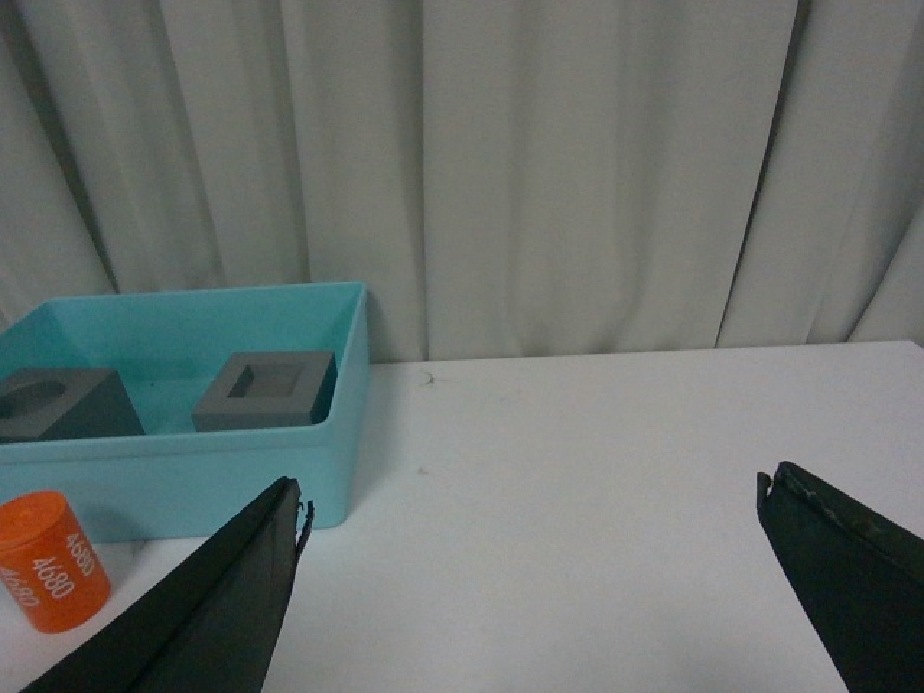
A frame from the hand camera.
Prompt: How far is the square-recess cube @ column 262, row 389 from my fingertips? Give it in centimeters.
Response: 40.3

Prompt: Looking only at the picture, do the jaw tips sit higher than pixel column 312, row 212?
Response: no

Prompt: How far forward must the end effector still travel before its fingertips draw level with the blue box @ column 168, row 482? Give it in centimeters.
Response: 21.7

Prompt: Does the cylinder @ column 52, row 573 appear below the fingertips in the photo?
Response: yes

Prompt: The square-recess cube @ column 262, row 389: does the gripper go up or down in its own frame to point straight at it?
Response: down

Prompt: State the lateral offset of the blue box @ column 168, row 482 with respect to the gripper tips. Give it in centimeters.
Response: left 21.0

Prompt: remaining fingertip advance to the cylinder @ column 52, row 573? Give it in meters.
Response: 0.153

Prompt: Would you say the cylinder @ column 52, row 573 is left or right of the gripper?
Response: left

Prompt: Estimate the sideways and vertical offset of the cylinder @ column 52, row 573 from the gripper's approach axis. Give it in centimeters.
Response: left 25.5, down 21.6

